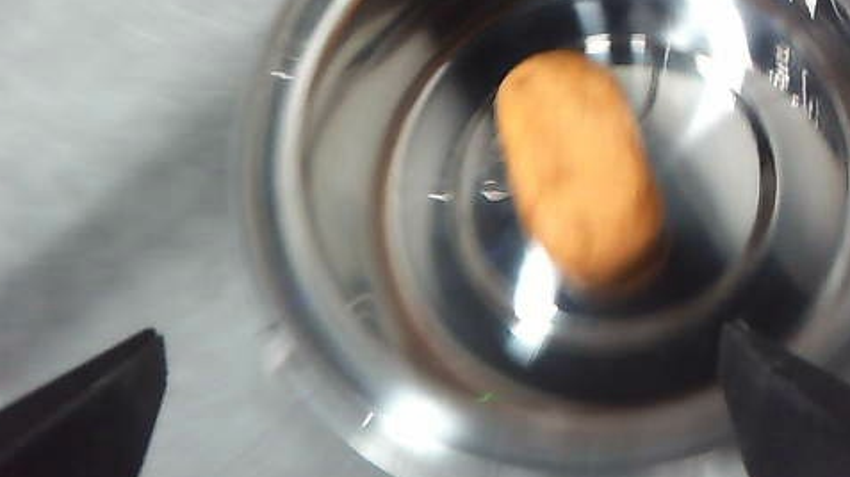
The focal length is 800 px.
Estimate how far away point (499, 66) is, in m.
0.37
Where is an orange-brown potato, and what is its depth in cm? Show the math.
Position in the image: (583, 187)
Edges: (542, 54), (614, 284)
Size in pixels = √((614 - 542)² + (284 - 54)²) = 241 px
True size ≈ 9.3 cm
Depth = focal length × true size / size in pixels = 800 × 9.3 / 241 = 30.9 cm
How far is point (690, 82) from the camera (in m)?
0.35
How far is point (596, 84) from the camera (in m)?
0.30
